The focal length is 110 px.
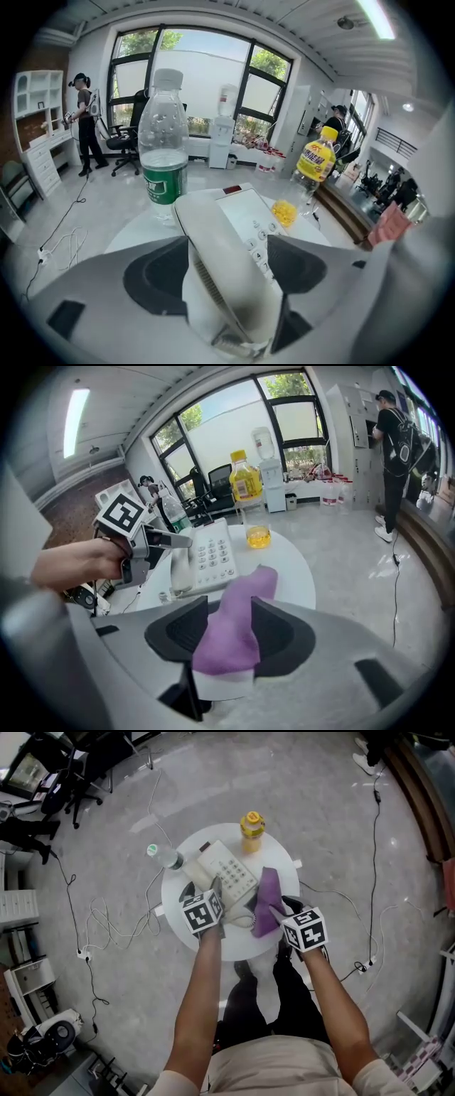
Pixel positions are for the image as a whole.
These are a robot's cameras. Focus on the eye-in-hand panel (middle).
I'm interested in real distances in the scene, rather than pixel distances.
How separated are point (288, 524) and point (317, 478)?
3.676 ft

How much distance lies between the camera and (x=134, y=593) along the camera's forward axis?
1300 millimetres

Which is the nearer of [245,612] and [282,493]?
[245,612]

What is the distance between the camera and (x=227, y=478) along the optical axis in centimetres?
162.1

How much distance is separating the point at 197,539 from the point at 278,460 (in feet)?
5.509

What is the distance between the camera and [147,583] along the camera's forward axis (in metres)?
0.326

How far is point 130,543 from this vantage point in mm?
132

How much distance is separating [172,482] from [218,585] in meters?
3.185

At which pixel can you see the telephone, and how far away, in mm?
(210, 554), 266 mm

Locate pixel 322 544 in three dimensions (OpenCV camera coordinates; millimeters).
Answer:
(1028, 0, 935)

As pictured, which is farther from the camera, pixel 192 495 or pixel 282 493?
pixel 192 495

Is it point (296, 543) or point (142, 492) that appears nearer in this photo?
point (296, 543)

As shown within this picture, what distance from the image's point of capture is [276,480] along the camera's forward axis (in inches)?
54.64

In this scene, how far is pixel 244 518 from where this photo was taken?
0.251 metres

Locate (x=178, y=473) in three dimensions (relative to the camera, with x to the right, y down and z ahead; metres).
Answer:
(-1.269, -1.845, 2.297)

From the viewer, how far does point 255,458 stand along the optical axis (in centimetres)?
171.8

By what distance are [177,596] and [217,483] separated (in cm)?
192.0

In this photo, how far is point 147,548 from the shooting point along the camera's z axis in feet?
0.512

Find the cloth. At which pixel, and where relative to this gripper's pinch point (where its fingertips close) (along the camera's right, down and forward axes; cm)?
[234,625], offset (1.7, 7.0, 3.5)
